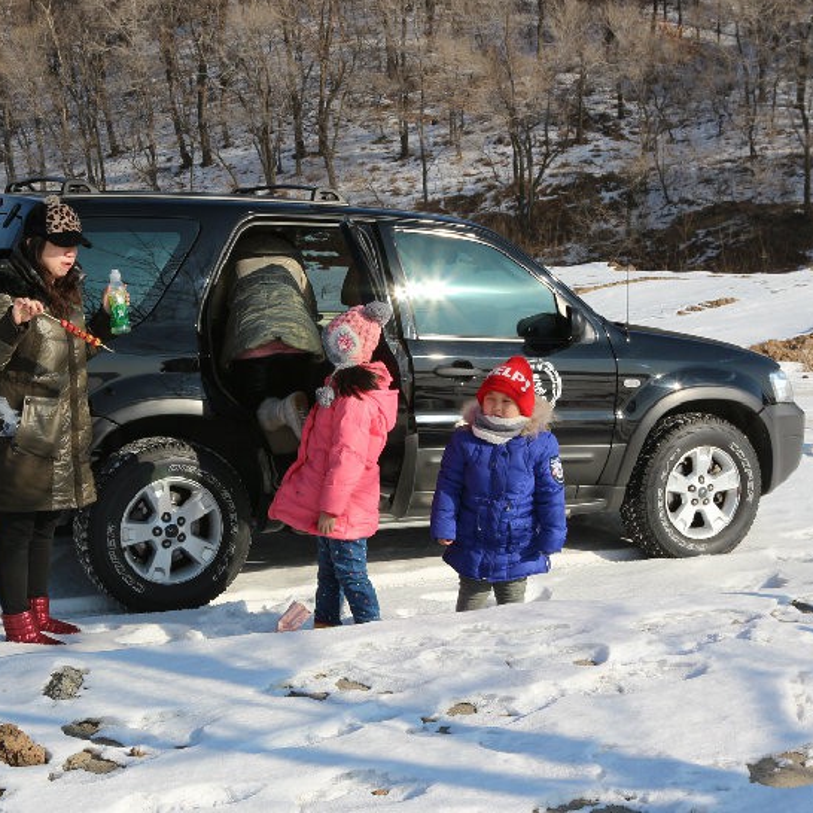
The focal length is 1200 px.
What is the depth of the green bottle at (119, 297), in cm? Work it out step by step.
Endpoints: (114, 268), (121, 334)
True span ≈ 29.8 cm
Span in pixels = √((121 - 114)² + (334 - 268)²) = 66 px
Depth = focal length · true span / span in pixels = 1200 · 29.8 / 66 = 541.8 cm
